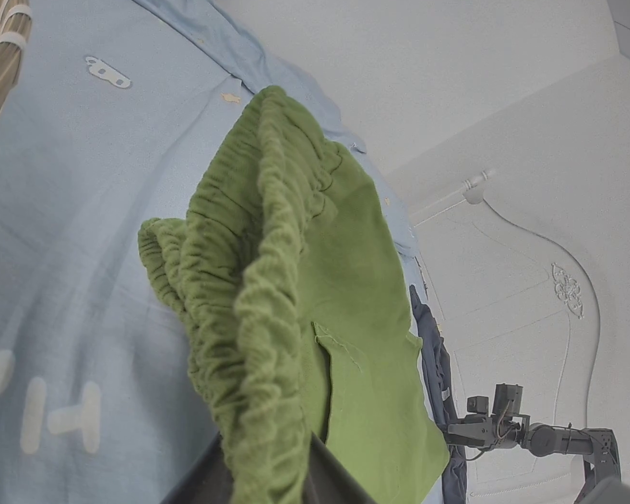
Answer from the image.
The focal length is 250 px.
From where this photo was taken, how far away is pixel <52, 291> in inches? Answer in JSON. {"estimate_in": 2.5}
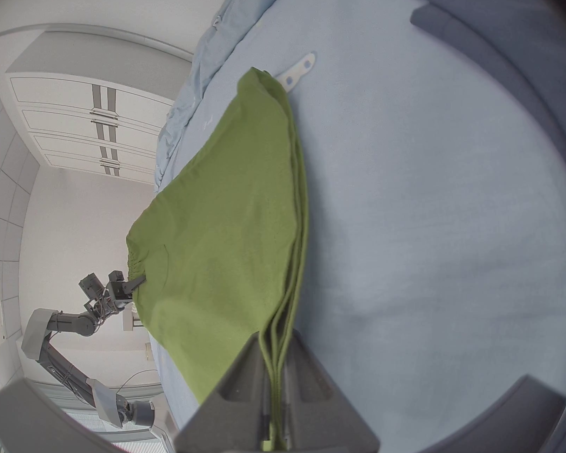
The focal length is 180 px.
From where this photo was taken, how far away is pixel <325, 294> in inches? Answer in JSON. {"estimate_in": 3.0}
